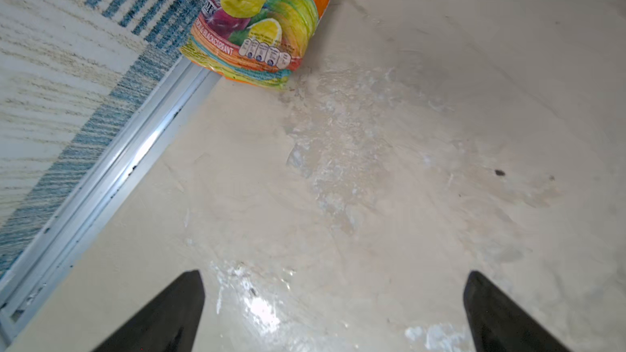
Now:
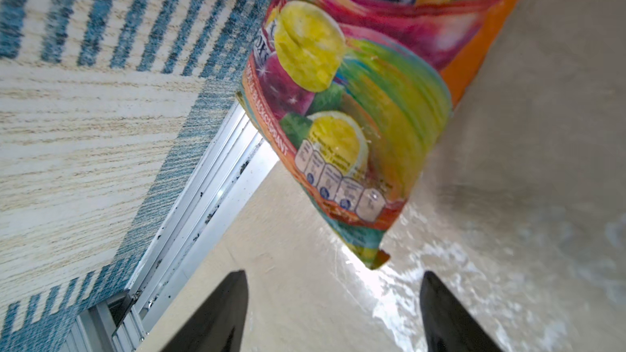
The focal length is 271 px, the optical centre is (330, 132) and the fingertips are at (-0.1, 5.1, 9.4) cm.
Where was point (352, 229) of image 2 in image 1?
[274, 73]
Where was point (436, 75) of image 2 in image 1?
out of view
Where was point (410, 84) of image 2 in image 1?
[299, 0]
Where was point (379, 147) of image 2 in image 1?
[287, 29]
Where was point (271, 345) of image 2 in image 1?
[206, 228]
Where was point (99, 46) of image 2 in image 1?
out of view
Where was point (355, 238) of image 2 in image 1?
[276, 76]
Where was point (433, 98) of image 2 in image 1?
[309, 6]
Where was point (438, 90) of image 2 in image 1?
[311, 3]
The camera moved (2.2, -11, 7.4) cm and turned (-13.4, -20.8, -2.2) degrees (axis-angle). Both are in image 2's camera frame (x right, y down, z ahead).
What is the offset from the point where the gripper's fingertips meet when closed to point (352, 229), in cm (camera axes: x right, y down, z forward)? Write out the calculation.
In image 1: (274, 73)
Lens distortion: small
Corrected for the turn = (274, 73) rotated by (13.4, 20.8, 2.2) degrees = (377, 1)
Shift in y = 1 - 229 = -228 px
Pixels from centre = 1 - 132 = -131 px
Depth = (focal length * move down - pixels from centre * move ahead) / shift = (271 * (-11) - (-131) * 7.4) / (-228) = (-2981 - (-969.4)) / (-228) = -2011.6 / (-228) = 8.8 cm
Right of the camera ≈ 0.7 cm
Down from the camera ≈ 3.0 cm
Offset = (right, down, depth) - fingertips = (0.7, 3.0, 8.8) - (-0.1, 5.1, 9.4) = (0.8, -2.1, -0.6) cm
Between the fingers? no
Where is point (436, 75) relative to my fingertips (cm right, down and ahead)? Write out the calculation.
In image 1: out of view, so can't triangulate
Estimated depth ≈ 7.8 cm
Right of the camera = (x - centre x) * depth / focal length = (436 - 330) * 7.8 / 271 = 3.1 cm
Down from the camera = (y - centre y) * depth / focal length = (75 - 132) * 7.8 / 271 = -1.6 cm
Offset = (right, down, depth) - fingertips = (3.1, -1.6, 7.8) - (-0.1, 5.1, 9.4) = (3.2, -6.7, -1.6) cm
Between the fingers? no
